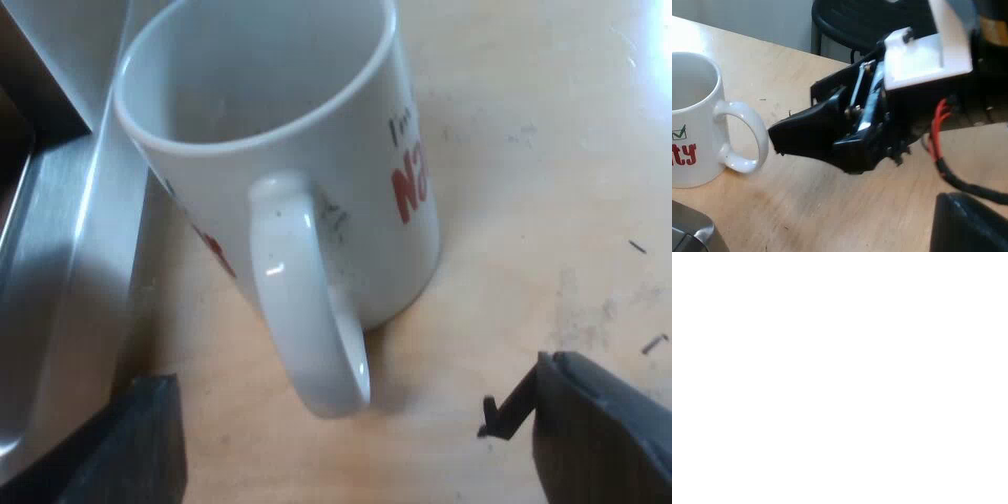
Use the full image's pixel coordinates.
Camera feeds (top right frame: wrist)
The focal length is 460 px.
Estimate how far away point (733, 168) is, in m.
0.411
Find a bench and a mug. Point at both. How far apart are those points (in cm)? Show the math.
Bench: pixel (834, 226), depth: about 38.5 cm
Mug: pixel (673, 119), depth: about 35.1 cm
Gap across the image: about 15.4 cm
Depth gap = 38.5 - 35.1 = 3.4 cm
Straight-line distance = sqrt(gap across the image^2 + depth gap^2) = sqrt(15.4^2 + 3.4^2) = 15.8 cm
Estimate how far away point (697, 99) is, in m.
0.424
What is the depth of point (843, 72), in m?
0.346
